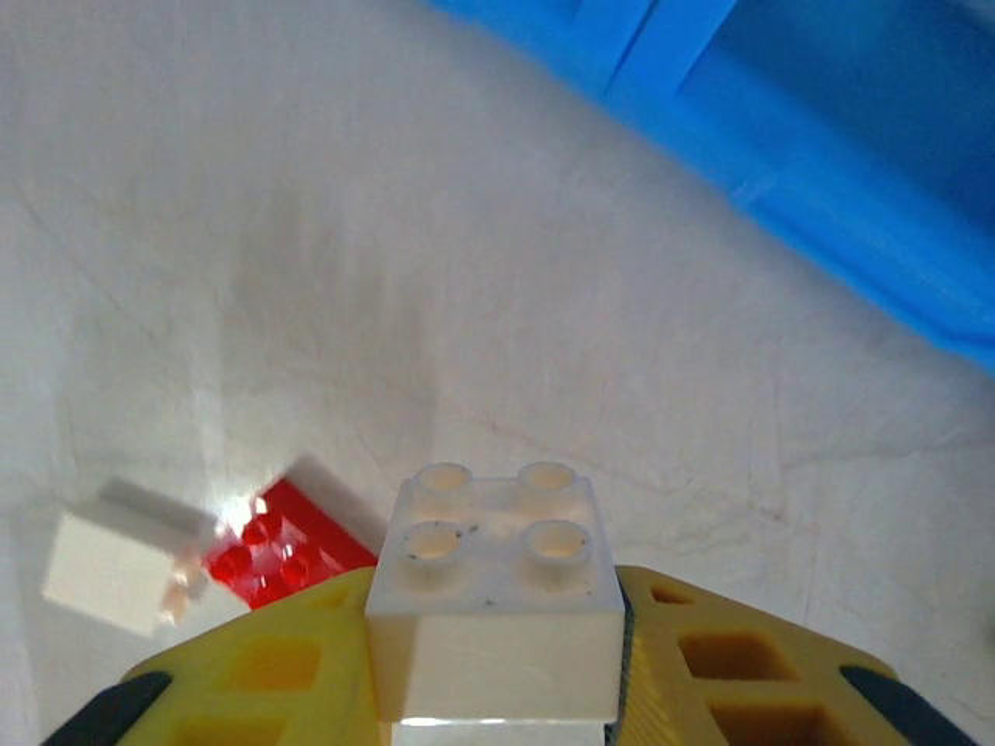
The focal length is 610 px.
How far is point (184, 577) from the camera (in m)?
0.202
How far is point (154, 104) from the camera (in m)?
0.186
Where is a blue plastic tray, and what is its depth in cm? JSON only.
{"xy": [855, 187], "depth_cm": 12.7}
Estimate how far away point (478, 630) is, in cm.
7.4
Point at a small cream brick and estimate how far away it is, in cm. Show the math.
Pixel: (495, 610)
Edge pixels: (370, 592), (619, 592)
Apparent span = 619 − 370 = 249 px
Actual span ≈ 3.1 cm
Depth = focal length × actual span / apparent span = 610 × 3.1 / 249 = 7.6 cm
